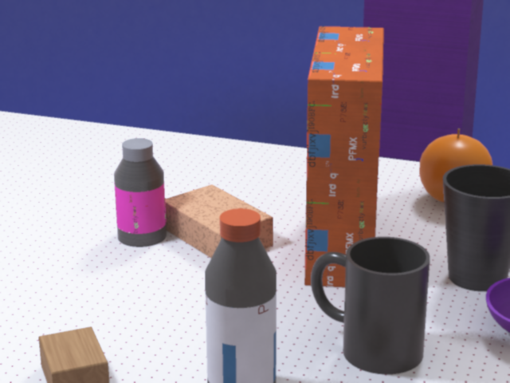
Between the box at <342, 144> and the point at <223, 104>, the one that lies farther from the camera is the point at <223, 104>.
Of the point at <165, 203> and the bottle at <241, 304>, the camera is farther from the point at <165, 203>.
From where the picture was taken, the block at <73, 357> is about 865 millimeters away.
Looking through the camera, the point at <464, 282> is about 1019 millimeters away.
